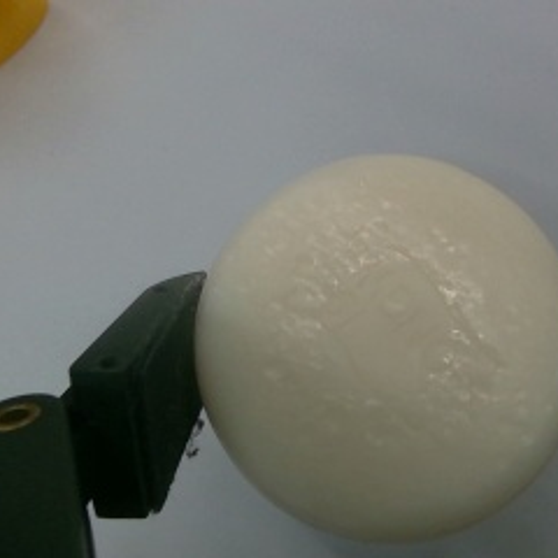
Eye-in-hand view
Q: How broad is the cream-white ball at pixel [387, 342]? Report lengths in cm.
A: 6.0 cm
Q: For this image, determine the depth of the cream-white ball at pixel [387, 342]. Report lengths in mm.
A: 77 mm
